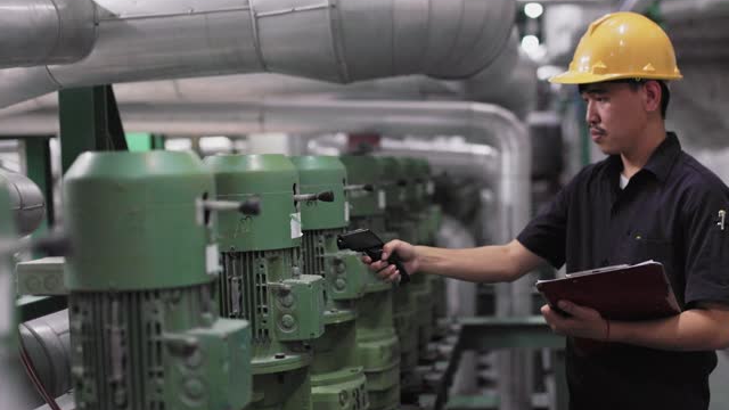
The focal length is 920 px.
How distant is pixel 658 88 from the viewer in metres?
2.10

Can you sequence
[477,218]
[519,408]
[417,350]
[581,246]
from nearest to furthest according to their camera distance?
[581,246], [417,350], [519,408], [477,218]

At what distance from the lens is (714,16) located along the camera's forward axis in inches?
377

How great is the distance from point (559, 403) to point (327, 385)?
142 inches

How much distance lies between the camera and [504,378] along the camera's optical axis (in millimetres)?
5621

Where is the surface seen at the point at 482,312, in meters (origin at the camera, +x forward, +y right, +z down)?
(6.75, 0.87, 0.79)

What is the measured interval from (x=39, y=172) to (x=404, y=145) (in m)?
4.25

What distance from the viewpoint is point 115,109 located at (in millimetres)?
3146

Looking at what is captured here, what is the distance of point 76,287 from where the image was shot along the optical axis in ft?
4.77

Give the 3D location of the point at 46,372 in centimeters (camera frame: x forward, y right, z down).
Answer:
(240, -82, 43)

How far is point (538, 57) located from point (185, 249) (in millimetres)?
9033

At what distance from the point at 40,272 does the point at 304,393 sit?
813 mm

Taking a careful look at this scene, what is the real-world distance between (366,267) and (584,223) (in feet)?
2.35

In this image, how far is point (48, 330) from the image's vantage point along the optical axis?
2.45 metres

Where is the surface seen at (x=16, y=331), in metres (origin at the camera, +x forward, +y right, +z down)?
(1.33, -0.50, 0.18)

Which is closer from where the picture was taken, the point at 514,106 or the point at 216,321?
the point at 216,321

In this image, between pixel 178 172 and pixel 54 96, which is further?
pixel 54 96

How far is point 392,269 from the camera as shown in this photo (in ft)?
7.50

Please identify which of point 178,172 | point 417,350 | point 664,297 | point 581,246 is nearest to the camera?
point 178,172

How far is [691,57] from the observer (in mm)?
9614

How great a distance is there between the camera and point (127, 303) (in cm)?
144

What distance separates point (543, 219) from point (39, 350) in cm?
134

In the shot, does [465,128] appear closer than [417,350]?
No
